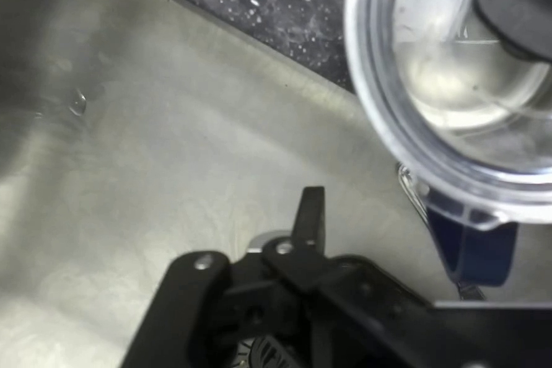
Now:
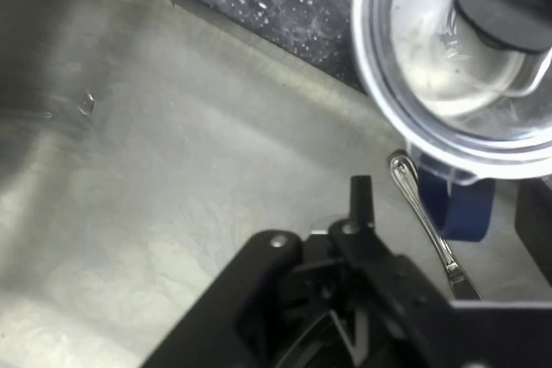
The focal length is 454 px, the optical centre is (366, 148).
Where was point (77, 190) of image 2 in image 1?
[69, 194]
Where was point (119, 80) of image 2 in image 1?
[112, 79]
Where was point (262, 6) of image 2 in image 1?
[255, 3]
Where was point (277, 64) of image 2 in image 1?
[278, 64]
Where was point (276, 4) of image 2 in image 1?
[270, 0]
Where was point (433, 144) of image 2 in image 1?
[444, 178]
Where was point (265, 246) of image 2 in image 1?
on the gripper
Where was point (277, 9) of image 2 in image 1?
[271, 6]
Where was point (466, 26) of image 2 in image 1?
[487, 32]
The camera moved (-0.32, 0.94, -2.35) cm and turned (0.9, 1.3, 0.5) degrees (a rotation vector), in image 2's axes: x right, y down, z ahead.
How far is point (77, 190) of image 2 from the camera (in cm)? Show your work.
In image 1: (69, 194)
Lens distortion: small
Corrected for the turn = (69, 194) rotated by (-0.9, -1.3, -0.5) degrees = (54, 205)
Shift in x = 54 - 77 = -23 px
Pixels from centre = 54 - 366 = -312 px
Depth = (focal length * move right - pixels from centre * move ahead) / shift = (454 * (-0.32) - (-312) * (-2.35)) / (-23) = (-145.28 - 733.2) / (-23) = -878.48 / (-23) = 38.2 cm
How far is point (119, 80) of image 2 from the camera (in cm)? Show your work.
In image 1: (112, 79)
Lens distortion: small
Corrected for the turn = (112, 79) rotated by (-0.9, -1.3, -0.5) degrees = (98, 88)
Shift in x = 98 - 119 = -21 px
Pixels from centre = 98 - 366 = -268 px
Depth = (focal length * move right - pixels from centre * move ahead) / shift = (454 * (-0.32) - (-268) * (-2.35)) / (-21) = (-145.28 - 629.8) / (-21) = -775.08 / (-21) = 36.9 cm
